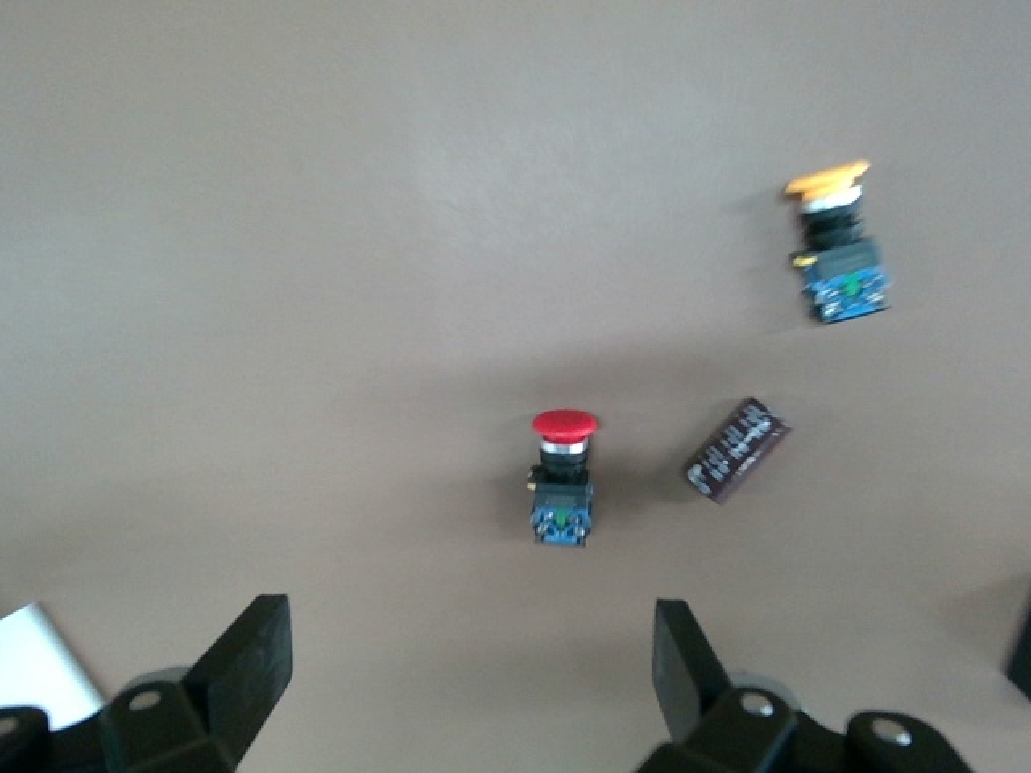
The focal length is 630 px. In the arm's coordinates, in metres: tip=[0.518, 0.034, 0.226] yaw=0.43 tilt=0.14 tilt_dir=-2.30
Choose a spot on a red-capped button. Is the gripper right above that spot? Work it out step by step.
Red-capped button: at (564, 427)
Where the gripper would land: (543, 429)
Gap right in the picture ~ 0.012 m
Gap up in the picture ~ 0.001 m
Picture right, in the arm's axes = (cos(yaw), sin(yaw)) = (cos(0.43), sin(0.43)) = (0.909, 0.417)
Picture up, in the arm's axes = (-sin(yaw), cos(yaw)) = (-0.417, 0.909)
Move = gap right * picture right + gap up * picture up = 0.012 * (0.909, 0.417) + 0.001 * (-0.417, 0.909) = (0.010, 0.006) m
Target = tip + move = (0.518, 0.034) + (0.010, 0.006) = (0.528, 0.040) m
Length of the move = sqrt(0.010**2 + 0.006**2) = 0.012 m
Lined up (within 0.02 m)? 0.012 < 0.02, so yes
